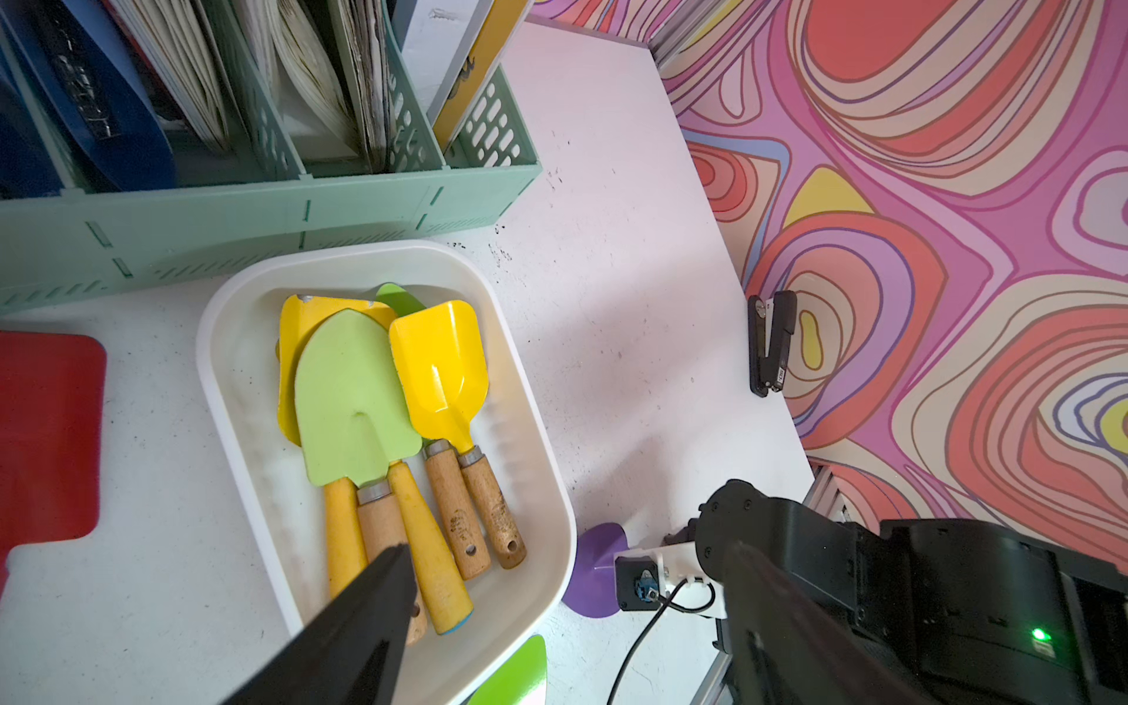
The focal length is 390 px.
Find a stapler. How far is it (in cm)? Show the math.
Pixel: (769, 314)
Opposite edges: (772, 297), (772, 390)
Span in pixels = 390 − 297 = 93 px
Physical span ≈ 14.2 cm
Distance = focal length × physical span ÷ span in pixels = 390 × 14.2 ÷ 93 = 59.5 cm
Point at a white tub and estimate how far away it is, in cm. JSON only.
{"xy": [448, 664], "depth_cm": 23.1}
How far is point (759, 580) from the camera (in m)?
0.080
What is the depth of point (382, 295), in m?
0.282
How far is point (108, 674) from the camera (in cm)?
18.5
